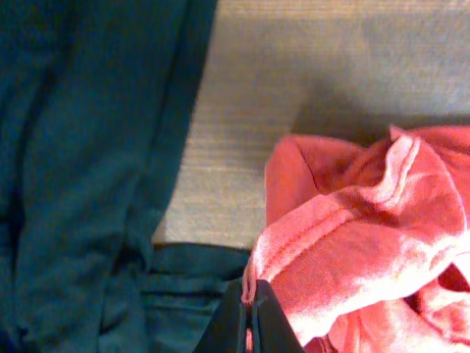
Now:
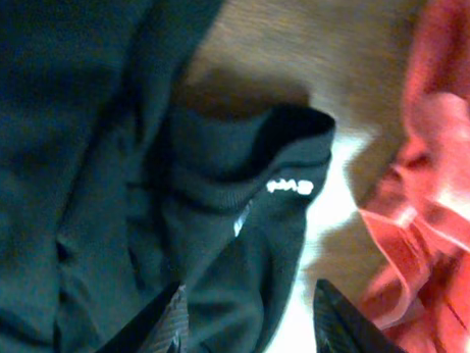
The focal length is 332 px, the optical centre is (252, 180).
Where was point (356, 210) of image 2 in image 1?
hidden
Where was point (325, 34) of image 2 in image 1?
[222, 200]
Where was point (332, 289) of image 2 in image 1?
on the gripper
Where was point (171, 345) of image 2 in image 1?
on the gripper
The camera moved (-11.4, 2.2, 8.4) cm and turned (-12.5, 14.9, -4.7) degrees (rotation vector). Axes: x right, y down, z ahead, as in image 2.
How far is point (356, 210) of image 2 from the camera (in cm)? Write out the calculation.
Same point in image 1: hidden, so can't triangulate
Depth by eye ≈ 18.8 cm
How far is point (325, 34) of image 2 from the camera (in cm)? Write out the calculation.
Same point in image 1: (222, 200)
Lens distortion: small
With the camera's turn undone = (222, 200) rotated by (12.5, -14.9, 4.7) degrees = (131, 119)
Parallax in x = 131 - 325 = -194 px
Pixels from centre = 131 - 252 = -121 px
Depth = (focal length * move right - pixels from centre * move ahead) / parallax = (332 * (-11.4) - (-121) * 8.4) / (-194) = (-3784.8 - (-1016.4)) / (-194) = -2768.4 / (-194) = 14.3 cm
